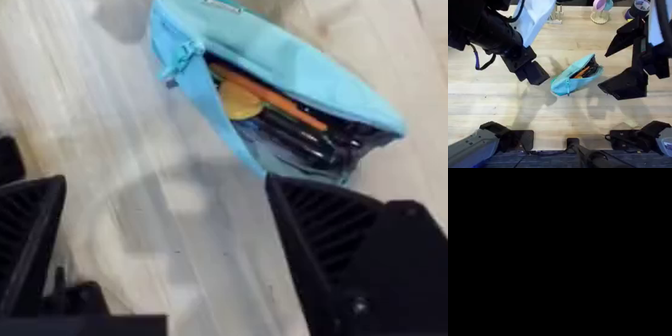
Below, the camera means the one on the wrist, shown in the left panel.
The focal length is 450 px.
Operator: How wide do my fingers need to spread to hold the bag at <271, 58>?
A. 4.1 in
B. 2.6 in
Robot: A
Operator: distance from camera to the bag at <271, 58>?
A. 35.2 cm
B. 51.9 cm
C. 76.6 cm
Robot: A
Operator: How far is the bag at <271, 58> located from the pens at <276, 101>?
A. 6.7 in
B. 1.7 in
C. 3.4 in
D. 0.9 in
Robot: B
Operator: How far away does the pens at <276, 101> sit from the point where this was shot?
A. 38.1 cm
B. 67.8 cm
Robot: A
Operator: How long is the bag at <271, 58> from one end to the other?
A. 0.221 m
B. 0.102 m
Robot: A
